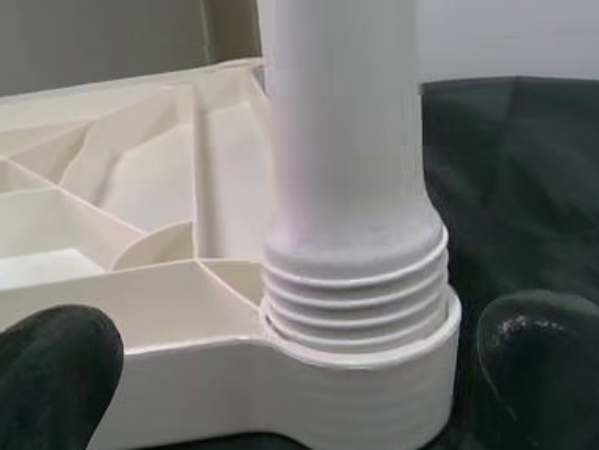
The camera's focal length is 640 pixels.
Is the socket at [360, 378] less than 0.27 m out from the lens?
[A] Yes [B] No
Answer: A
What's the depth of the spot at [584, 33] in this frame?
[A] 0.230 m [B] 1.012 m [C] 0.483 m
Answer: C
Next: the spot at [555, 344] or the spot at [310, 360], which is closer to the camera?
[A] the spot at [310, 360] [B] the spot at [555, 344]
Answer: B
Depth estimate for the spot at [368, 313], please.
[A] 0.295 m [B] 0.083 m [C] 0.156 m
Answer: C
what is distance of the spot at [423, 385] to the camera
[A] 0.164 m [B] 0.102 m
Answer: A
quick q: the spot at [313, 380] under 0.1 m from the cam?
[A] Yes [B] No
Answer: B
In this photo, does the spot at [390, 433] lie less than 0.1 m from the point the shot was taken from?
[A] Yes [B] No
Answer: B
